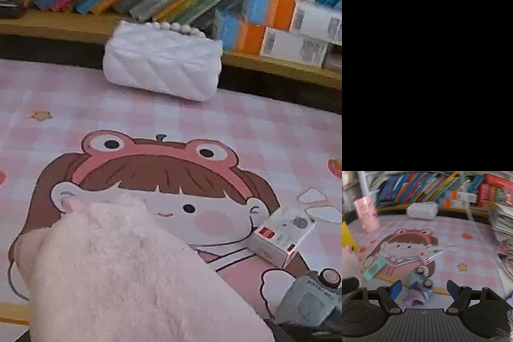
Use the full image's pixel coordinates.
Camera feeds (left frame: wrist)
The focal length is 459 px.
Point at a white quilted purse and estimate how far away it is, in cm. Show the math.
Location: (161, 67)
Edge pixels: (104, 45), (220, 69)
Size in the image = sqrt((220 - 104)**2 + (69 - 45)**2) = 118 px
Real size ~ 12.2 cm
Distance = focal length * real size / size in the image = 459 * 12.2 / 118 = 47.5 cm
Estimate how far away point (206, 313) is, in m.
0.117
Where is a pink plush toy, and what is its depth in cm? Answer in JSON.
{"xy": [137, 324], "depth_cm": 11.2}
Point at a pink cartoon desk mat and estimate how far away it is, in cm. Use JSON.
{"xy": [217, 127], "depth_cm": 45.1}
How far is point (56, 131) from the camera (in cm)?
40.1
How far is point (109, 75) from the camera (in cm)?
46.6
